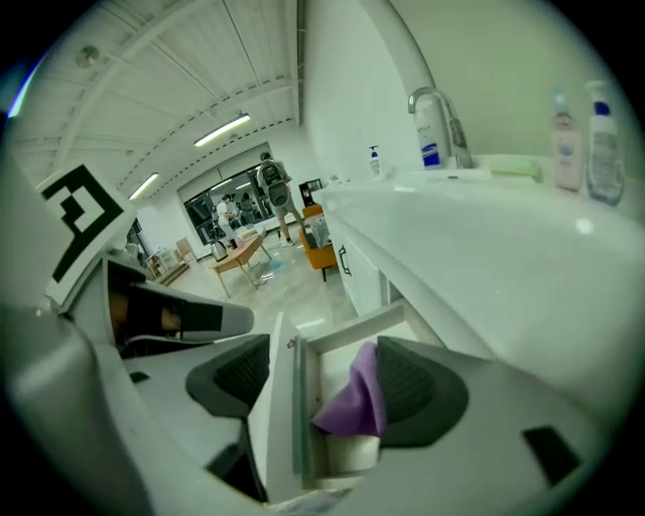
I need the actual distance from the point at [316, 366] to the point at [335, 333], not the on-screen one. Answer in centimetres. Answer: 8.3 cm
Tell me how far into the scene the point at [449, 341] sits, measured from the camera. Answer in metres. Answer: 0.102 m
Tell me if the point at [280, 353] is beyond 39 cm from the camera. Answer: no
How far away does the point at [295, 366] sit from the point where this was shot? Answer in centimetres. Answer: 22.6 cm
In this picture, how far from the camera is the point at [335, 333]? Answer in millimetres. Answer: 275 mm
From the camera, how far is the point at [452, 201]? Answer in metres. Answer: 0.045 m
